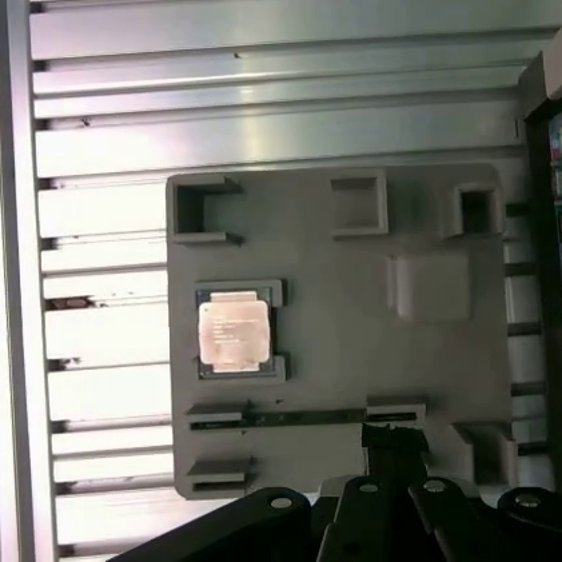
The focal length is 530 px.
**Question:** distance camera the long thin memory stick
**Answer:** ~335 mm.

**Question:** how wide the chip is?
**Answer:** ~44 mm.

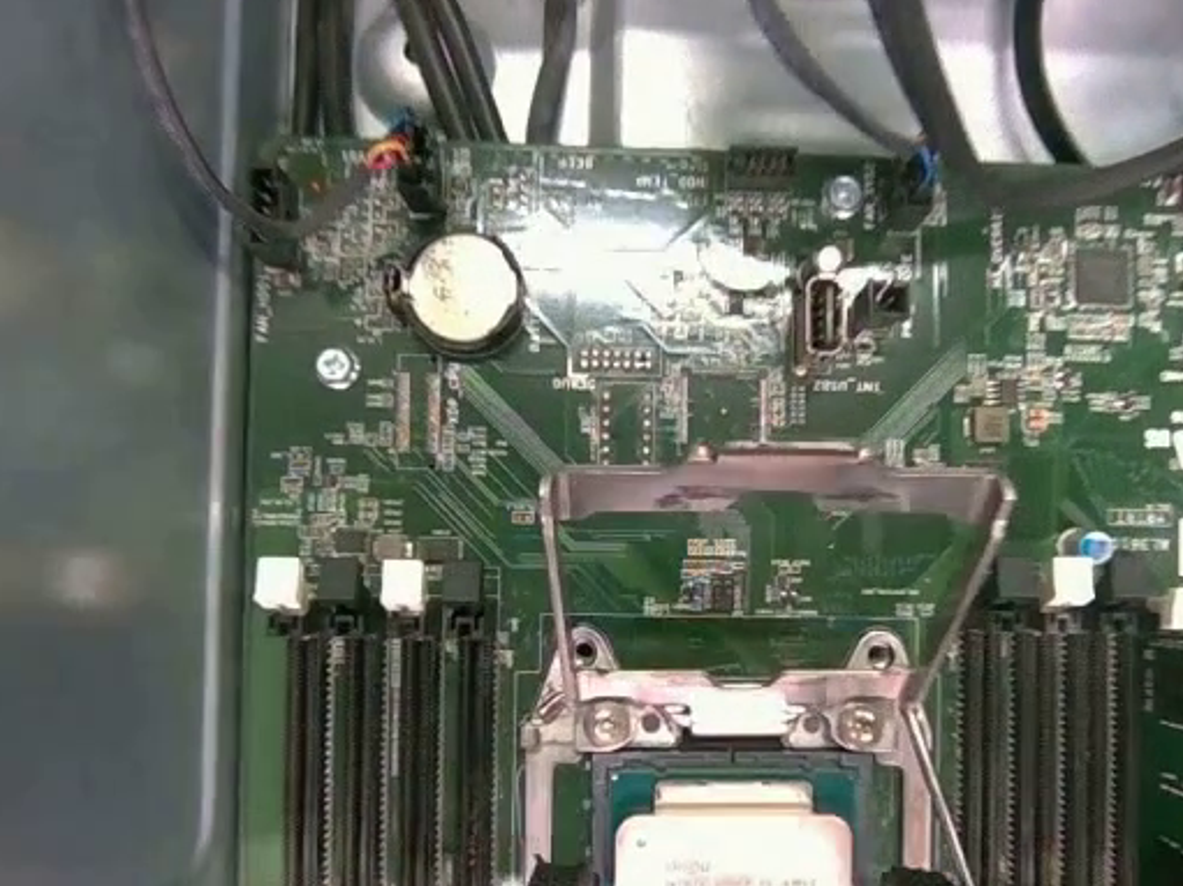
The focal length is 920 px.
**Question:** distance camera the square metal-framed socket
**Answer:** ~169 mm.

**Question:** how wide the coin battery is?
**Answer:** ~23 mm.

